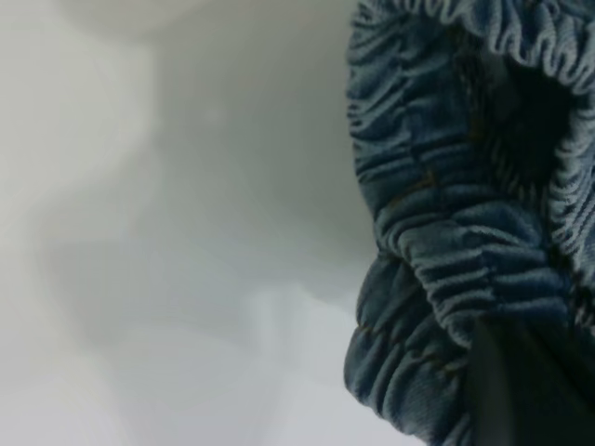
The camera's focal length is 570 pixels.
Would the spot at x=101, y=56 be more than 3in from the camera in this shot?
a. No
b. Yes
b. Yes
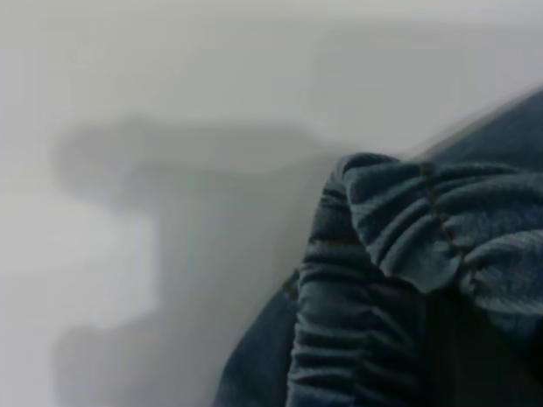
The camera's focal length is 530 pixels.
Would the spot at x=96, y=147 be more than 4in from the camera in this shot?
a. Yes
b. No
a. Yes
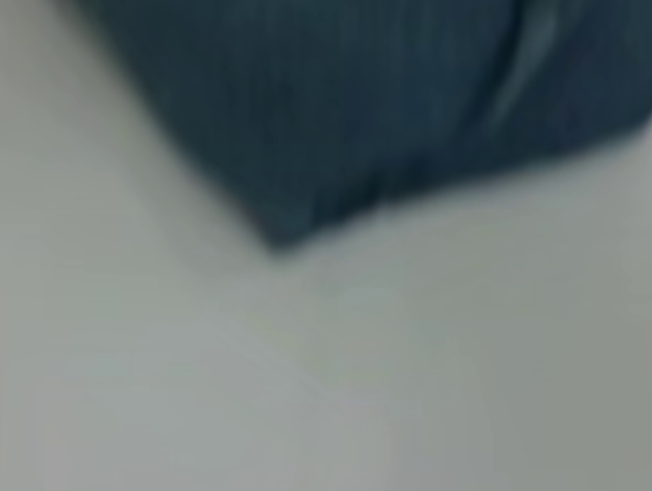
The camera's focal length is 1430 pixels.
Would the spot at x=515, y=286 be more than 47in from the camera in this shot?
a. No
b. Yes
a. No
